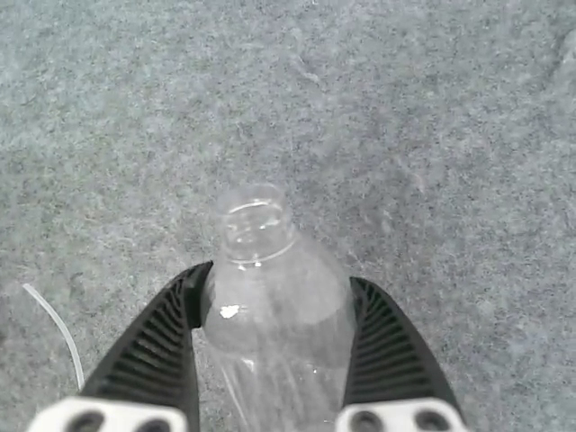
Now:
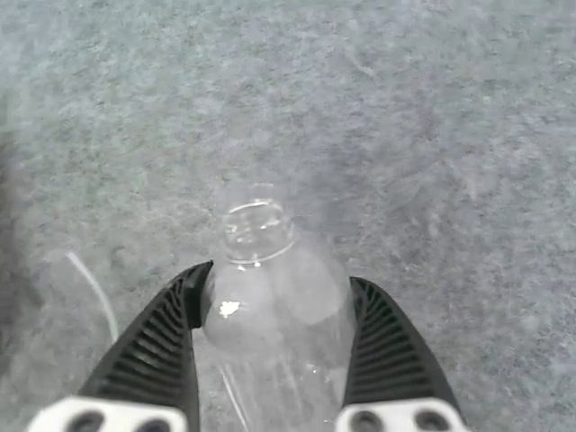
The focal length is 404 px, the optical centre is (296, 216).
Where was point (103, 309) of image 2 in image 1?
[62, 338]
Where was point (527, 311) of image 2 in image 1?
[483, 297]
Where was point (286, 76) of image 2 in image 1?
[234, 87]
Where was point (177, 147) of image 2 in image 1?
[129, 168]
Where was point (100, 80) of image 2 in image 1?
[49, 108]
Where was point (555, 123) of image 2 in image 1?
[497, 112]
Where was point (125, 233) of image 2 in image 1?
[82, 258]
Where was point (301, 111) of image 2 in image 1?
[250, 121]
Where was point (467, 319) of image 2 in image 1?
[425, 311]
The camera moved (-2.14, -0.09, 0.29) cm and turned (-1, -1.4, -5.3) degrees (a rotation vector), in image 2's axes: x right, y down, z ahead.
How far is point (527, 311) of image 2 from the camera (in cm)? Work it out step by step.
In image 1: (483, 297)
Lens distortion: small
With the camera's turn undone = (483, 297) rotated by (1, 1.4, 5.3) degrees = (486, 308)
Shift in x = 486 - 527 = -41 px
Pixels from centre = 486 - 296 = 190 px
Depth = (focal length * move right - pixels from centre * move ahead) / shift = (404 * (-2.14) - 190 * 0.29) / (-41) = (-864.56 - 55.1) / (-41) = -919.66 / (-41) = 22.4 cm
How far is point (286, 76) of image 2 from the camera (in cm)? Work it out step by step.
In image 1: (234, 87)
Lens distortion: small
With the camera's turn undone = (234, 87) rotated by (1, 1.4, 5.3) degrees = (256, 75)
Shift in x = 256 - 286 = -30 px
Pixels from centre = 256 - 296 = -40 px
Depth = (focal length * move right - pixels from centre * move ahead) / shift = (404 * (-2.14) - (-40) * 0.29) / (-30) = (-864.56 - (-11.6)) / (-30) = -852.96 / (-30) = 28.4 cm
